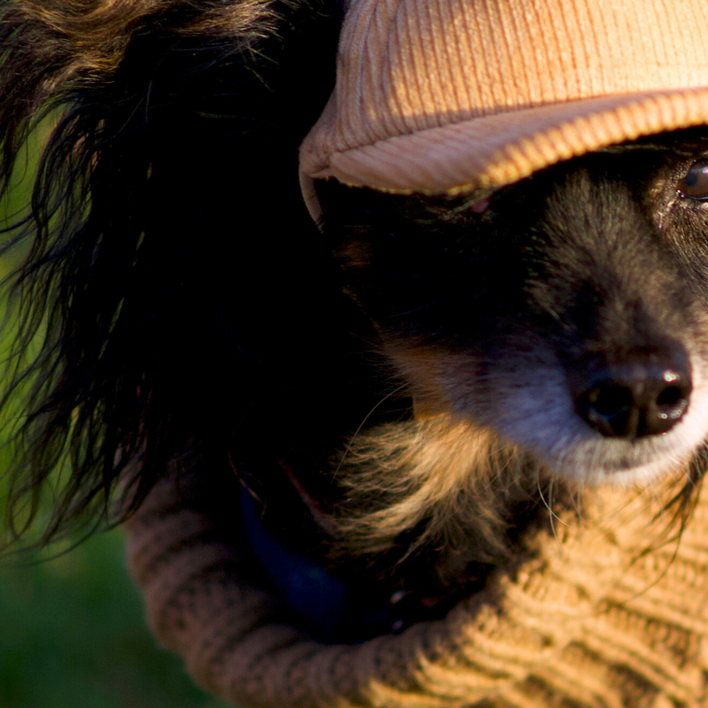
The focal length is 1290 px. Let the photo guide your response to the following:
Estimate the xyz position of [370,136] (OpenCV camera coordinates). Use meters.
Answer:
(0.01, -0.19, 1.09)

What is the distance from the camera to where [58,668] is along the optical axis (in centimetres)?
258

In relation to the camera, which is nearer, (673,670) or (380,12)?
(380,12)

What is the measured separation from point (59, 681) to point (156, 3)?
1690mm

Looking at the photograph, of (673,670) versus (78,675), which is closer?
(673,670)

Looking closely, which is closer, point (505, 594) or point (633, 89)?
point (633, 89)

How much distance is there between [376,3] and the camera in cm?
113

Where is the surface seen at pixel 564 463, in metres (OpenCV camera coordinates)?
(0.22, 0.11, 1.32)

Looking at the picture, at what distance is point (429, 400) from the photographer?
1.44 meters

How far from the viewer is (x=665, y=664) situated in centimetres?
142

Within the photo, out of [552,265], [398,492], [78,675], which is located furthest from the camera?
[78,675]

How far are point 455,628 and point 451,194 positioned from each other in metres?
0.44

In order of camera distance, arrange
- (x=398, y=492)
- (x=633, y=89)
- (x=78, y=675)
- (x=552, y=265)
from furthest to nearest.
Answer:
1. (x=78, y=675)
2. (x=398, y=492)
3. (x=552, y=265)
4. (x=633, y=89)

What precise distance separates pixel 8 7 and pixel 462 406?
1.97 feet

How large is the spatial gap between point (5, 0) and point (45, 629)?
5.52 feet

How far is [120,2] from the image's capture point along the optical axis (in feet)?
3.90

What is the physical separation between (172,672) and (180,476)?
1.16 meters

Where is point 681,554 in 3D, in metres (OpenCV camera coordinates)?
(0.36, 0.22, 1.40)

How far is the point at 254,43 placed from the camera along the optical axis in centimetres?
122

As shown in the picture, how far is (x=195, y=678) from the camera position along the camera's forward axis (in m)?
1.58

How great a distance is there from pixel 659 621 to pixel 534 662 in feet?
0.53

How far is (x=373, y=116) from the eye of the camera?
1091 mm

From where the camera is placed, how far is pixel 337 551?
1535 millimetres
